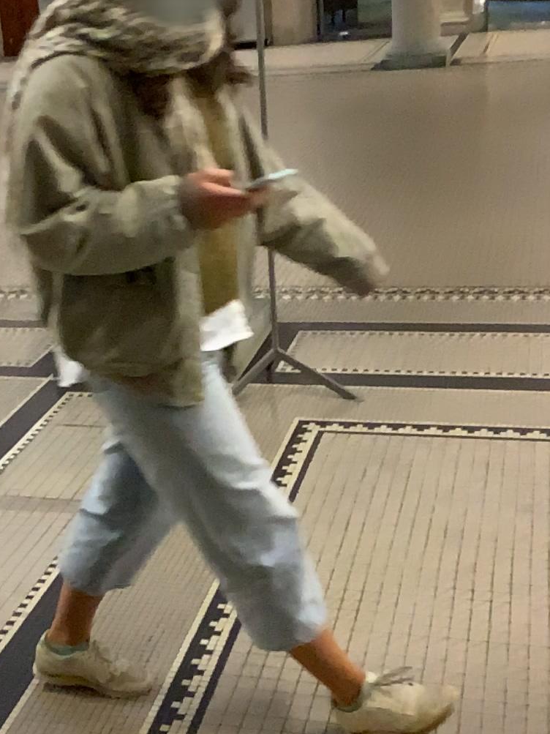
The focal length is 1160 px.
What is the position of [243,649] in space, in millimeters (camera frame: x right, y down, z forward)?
(-72, 650, 2663)

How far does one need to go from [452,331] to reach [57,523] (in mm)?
1958

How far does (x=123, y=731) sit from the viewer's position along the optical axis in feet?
7.94

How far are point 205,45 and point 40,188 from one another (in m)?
0.38

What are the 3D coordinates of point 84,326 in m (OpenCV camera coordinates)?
(-0.33, -0.07, 1.99)

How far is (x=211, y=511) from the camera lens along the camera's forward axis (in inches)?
85.3

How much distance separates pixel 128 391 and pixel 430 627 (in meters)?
1.10

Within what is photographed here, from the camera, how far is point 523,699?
2.47m

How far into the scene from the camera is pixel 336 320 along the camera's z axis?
4.80m

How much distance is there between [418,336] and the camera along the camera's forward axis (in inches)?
181

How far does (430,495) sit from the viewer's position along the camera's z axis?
3347 mm

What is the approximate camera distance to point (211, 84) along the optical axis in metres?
2.10

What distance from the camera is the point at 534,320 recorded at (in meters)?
4.66

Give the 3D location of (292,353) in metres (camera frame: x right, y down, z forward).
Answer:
(0.07, -0.05, 4.51)

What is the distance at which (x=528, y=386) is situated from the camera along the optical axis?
4.06 m

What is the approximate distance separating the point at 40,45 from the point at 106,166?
0.74 feet
